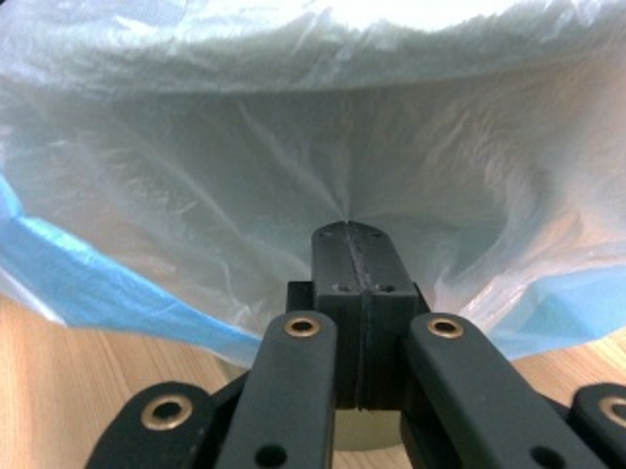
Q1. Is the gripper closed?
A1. Yes, its fingers are together.

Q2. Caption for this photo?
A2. A black robot gripper pinches thin, see-through plastic above a wood-grain surface.

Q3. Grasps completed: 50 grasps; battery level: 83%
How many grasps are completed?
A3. 50 grasps have been completed.

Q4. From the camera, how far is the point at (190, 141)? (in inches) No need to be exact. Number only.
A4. 4

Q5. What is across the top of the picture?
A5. It is a thin, translucent whitish plastic sheet or bag.

